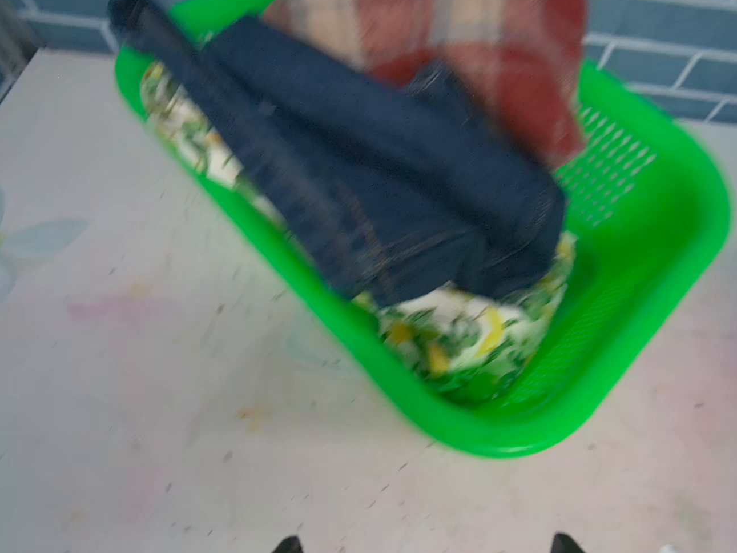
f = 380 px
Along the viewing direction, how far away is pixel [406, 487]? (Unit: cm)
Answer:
It's roughly 23.8 centimeters from the lens.
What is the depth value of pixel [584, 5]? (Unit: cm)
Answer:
Roughly 24.5 centimeters.
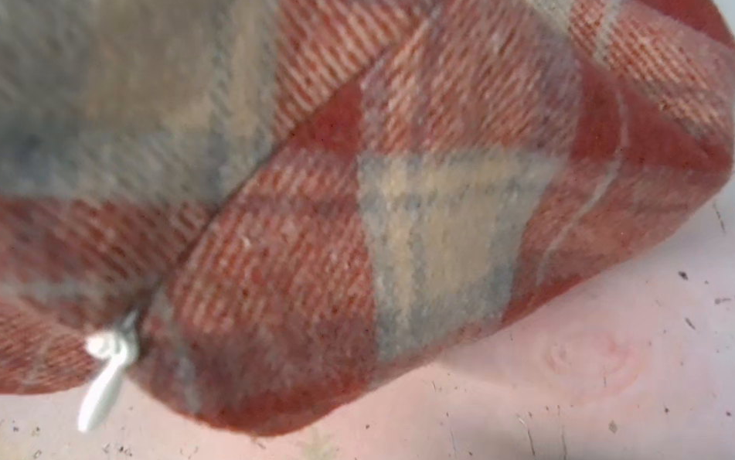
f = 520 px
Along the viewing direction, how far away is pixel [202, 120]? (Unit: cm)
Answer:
It's roughly 7.3 centimeters from the lens.
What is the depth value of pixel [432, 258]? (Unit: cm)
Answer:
Roughly 9.4 centimeters.
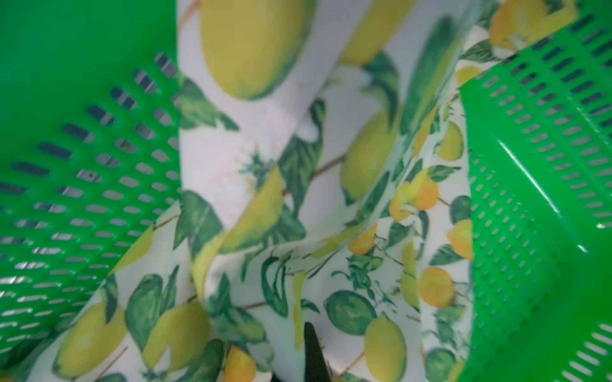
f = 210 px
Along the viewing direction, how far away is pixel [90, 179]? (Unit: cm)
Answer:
It's roughly 8.1 centimeters from the lens.
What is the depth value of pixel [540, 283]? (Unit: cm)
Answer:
Roughly 14.0 centimeters.
